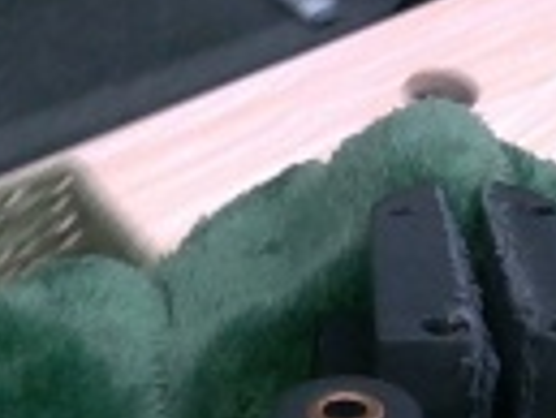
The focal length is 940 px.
**What's the z-distance of pixel (515, 260) from the camera?**
Around 90 millimetres.

**How far is pixel (463, 316) from where the picture was taken?**
Around 81 millimetres.

**Depth of pixel (101, 226) from the viewer?**
Around 361 millimetres.

**Depth estimate for pixel (515, 252), please.**
Around 92 millimetres.

**which of pixel (84, 101) and pixel (40, 183) does the camera see from farther away**
Pixel (84, 101).

**Depth of pixel (45, 84) from the viewer?**
Around 1718 millimetres.

**Estimate the real-world distance between pixel (515, 252) and pixel (515, 260).**
Around 2 millimetres.

